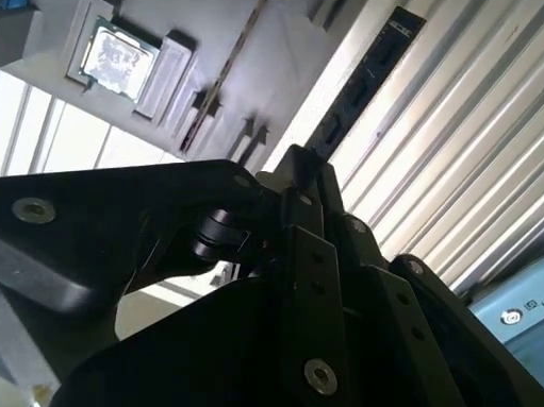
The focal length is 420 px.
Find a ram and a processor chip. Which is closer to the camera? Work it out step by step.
Ram: pixel (368, 77), depth ~ 13.7 cm
Processor chip: pixel (116, 54), depth ~ 24.2 cm
Comparison: 13.7 < 24.2
Answer: ram
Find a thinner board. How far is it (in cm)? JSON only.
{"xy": [237, 49], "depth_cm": 25.1}
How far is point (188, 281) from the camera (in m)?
0.353
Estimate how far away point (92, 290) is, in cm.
6.6
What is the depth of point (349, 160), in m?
0.300
